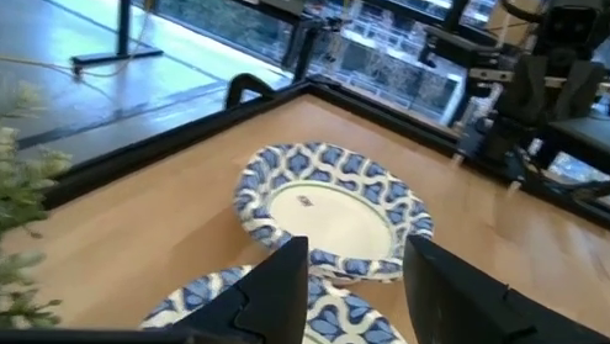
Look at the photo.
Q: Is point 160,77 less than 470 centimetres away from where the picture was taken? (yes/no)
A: yes
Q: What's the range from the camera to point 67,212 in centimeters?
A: 35 centimetres
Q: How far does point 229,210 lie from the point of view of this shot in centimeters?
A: 42 centimetres
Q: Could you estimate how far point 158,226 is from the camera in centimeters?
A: 37 centimetres
